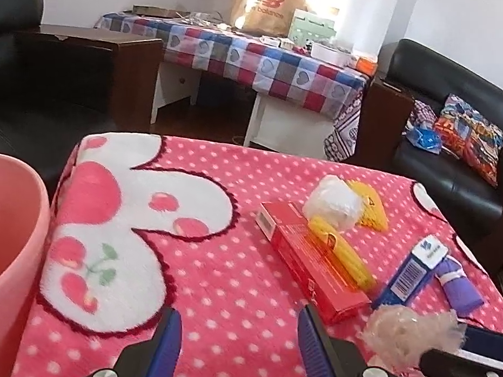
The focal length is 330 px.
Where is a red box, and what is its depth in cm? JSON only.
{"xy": [315, 268], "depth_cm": 27.7}
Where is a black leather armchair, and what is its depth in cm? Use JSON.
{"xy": [492, 219], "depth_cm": 108.4}
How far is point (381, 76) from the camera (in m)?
1.519
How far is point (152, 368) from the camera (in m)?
0.085
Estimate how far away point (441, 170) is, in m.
1.112
